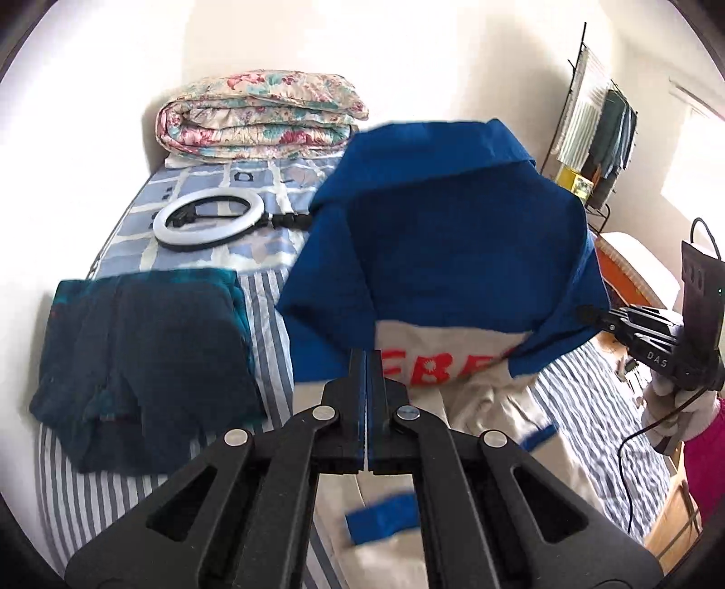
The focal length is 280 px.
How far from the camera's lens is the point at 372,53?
1.043 m

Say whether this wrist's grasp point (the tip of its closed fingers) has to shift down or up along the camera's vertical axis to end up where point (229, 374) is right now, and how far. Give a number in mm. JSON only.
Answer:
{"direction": "down", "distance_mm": 45}

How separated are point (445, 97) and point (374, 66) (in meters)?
0.511

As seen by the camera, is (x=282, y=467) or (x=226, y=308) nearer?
(x=282, y=467)

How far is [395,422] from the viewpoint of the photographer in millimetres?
72

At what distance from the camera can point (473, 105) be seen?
57.79 inches

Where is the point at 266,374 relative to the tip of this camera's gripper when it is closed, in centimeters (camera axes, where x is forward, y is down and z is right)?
(17.8, 6.8, -11.5)

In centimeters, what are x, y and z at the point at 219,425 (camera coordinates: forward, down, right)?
(19.6, 11.7, -12.3)

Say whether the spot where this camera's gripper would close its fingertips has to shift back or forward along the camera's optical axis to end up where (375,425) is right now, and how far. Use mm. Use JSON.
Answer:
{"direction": "back", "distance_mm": 56}

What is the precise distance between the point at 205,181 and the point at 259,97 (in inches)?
12.78

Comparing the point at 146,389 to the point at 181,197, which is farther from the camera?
the point at 181,197

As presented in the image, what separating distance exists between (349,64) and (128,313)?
140.7 cm

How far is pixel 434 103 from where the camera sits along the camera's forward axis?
4.505 feet

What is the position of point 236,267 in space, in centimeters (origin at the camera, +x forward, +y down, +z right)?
(44.1, -3.4, -21.5)

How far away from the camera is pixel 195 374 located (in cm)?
21.9

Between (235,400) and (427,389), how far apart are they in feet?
0.642

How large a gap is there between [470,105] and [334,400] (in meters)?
1.974

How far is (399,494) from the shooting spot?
0.205 m

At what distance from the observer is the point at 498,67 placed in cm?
128.6

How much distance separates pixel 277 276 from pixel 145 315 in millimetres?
223

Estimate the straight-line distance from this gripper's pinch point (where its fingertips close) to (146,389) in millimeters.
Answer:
217

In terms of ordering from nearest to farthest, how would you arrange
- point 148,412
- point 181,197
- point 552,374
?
point 148,412 → point 552,374 → point 181,197

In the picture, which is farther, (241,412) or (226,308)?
(226,308)

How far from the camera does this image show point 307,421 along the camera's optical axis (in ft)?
0.231

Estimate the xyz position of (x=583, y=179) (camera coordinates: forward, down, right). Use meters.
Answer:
(1.668, -0.898, 1.817)

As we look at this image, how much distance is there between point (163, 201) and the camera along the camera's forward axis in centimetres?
57.7

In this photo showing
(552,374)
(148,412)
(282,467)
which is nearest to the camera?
(282,467)
